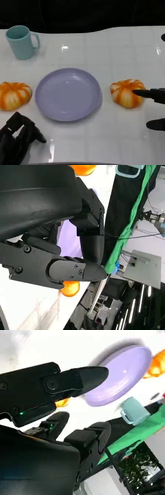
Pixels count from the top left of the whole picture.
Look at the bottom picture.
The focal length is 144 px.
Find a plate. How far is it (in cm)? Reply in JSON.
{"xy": [126, 374], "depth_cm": 38.9}
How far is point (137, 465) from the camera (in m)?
3.610
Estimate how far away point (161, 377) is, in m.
0.546
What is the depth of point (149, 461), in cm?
358.8
